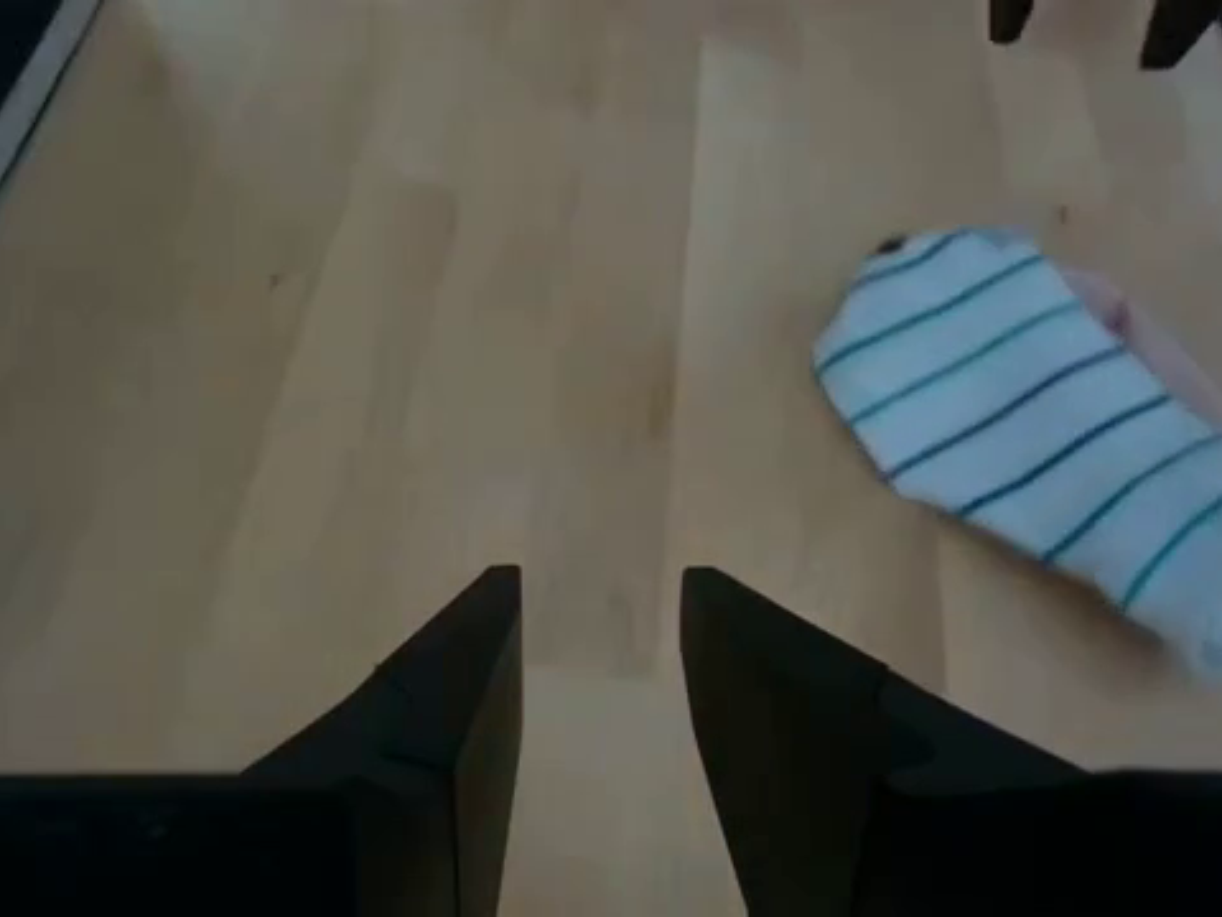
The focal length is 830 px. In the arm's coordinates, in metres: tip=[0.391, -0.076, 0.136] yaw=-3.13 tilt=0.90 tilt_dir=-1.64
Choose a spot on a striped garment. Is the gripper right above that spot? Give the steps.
Striped garment: pixel (1047, 436)
Going straight down, the gripper lands at: (526, 786)
Offset right in the picture ≈ 0.154 m
Offset up in the picture ≈ 0.095 m
Picture right, in the arm's axes = (cos(yaw), sin(yaw)) = (cos(-3.13), sin(-3.13)) = (-1.000, -0.012)
Picture up, in the arm's axes = (-sin(yaw), cos(yaw)) = (0.012, -1.000)
Move = offset right · picture right + offset up · picture up = 0.154 · (-1.000, -0.012) + 0.095 · (0.012, -1.000) = (-0.153, -0.097) m
Goal = tip + move = (0.391, -0.076) + (-0.153, -0.097) = (0.238, -0.173) m
Length of the move = √((-0.153)² + (-0.097)²) = 0.181 m
Lined up (within 0.02 m)? 0.181 ≥ 0.02, so no
